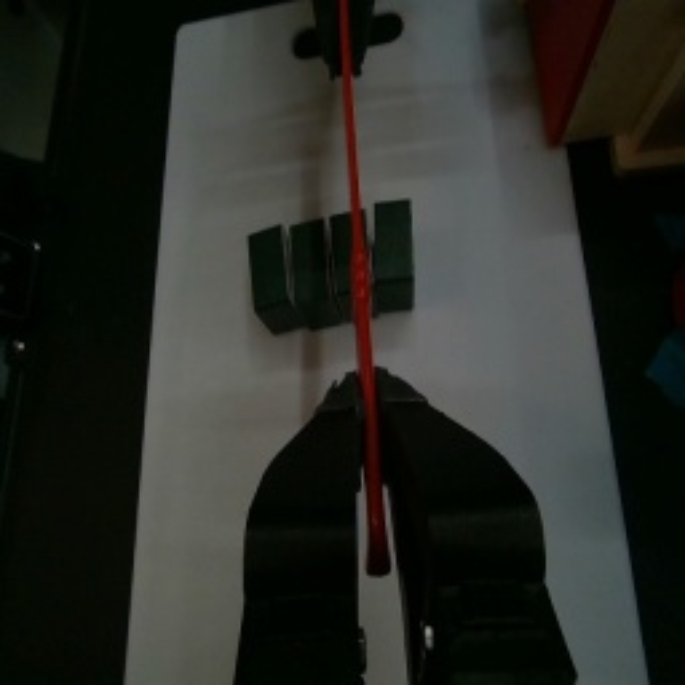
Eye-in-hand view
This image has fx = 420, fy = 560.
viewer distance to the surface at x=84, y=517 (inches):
9.7
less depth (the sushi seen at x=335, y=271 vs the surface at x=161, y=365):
sushi seen at x=335, y=271
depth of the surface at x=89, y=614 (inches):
9.3
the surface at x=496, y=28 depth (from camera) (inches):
10.9
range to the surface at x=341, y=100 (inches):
11.1
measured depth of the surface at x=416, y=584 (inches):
4.1
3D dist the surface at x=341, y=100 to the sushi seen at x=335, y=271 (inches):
4.5
